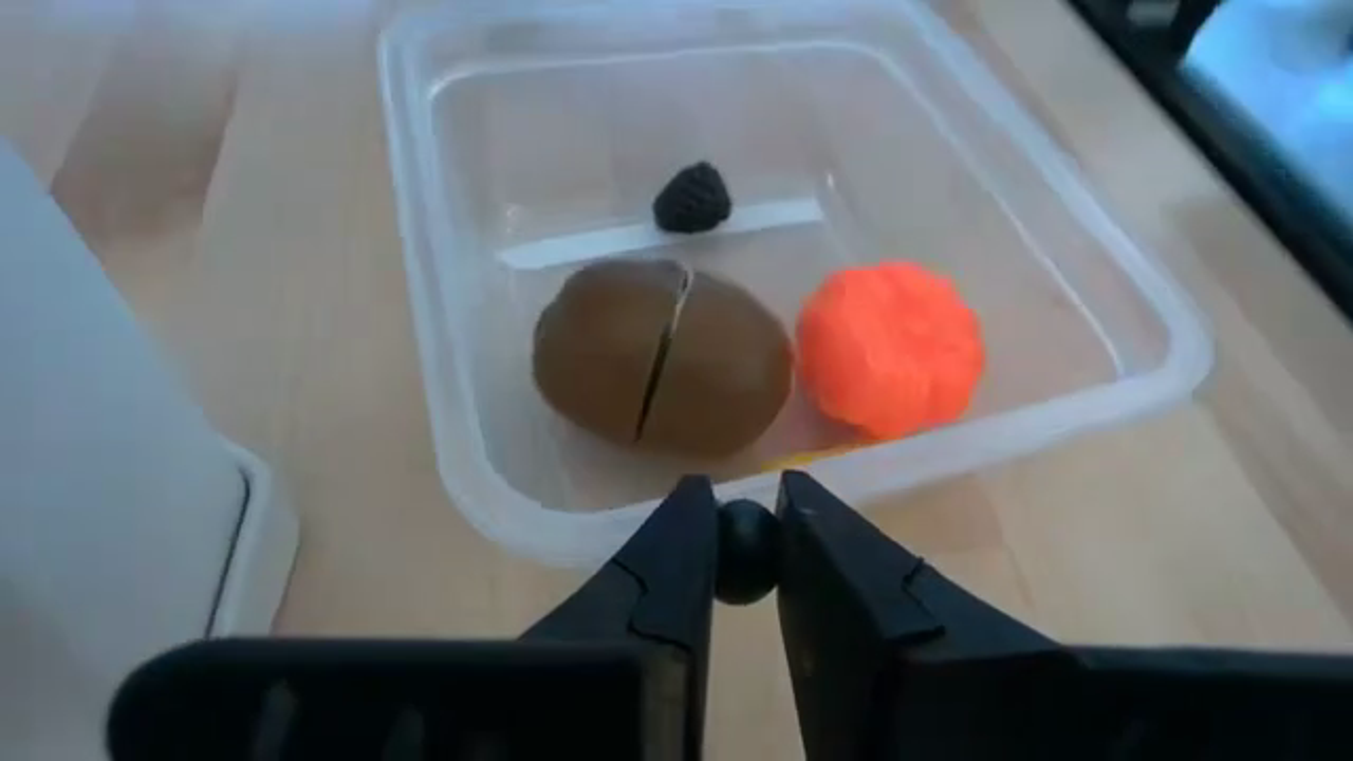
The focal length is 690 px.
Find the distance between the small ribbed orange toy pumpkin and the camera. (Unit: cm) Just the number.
18.0
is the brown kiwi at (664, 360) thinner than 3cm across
No.
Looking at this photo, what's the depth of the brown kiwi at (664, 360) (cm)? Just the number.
16.1
